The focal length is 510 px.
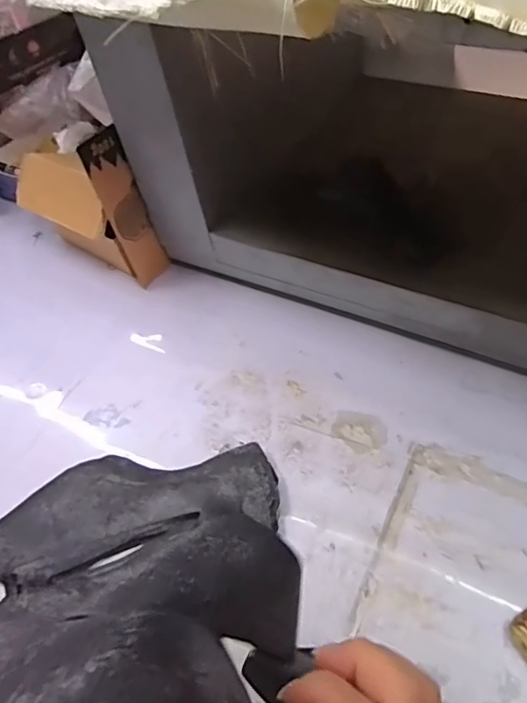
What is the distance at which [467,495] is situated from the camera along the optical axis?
48.7 centimetres

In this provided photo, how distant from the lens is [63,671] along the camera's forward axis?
150 mm

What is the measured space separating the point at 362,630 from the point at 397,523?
0.093m

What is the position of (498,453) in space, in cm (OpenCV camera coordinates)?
(24.4, 10.4, 50.8)

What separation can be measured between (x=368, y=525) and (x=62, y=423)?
353 millimetres

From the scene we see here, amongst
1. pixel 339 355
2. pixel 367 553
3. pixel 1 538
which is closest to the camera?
pixel 367 553

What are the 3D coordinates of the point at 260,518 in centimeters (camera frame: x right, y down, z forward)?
(0.1, 15.1, 49.3)

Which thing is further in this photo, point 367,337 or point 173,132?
point 367,337

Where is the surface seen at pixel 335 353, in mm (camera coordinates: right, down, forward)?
(91, 0, 621)

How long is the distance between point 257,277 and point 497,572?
1.404 feet

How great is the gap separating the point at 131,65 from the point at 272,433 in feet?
1.319

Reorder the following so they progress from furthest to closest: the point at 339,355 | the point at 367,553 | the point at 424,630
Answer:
the point at 339,355, the point at 367,553, the point at 424,630

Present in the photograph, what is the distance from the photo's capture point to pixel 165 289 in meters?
0.736

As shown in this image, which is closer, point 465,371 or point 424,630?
point 424,630

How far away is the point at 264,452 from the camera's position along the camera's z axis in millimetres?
542

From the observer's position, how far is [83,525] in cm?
51.9

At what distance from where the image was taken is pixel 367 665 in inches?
9.76

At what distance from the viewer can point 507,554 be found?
45.1 cm

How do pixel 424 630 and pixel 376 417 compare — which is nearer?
pixel 424 630

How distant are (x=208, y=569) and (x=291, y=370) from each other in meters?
0.382

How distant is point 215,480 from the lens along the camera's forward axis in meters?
0.523

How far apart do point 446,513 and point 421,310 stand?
0.712ft

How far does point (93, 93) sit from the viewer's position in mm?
630
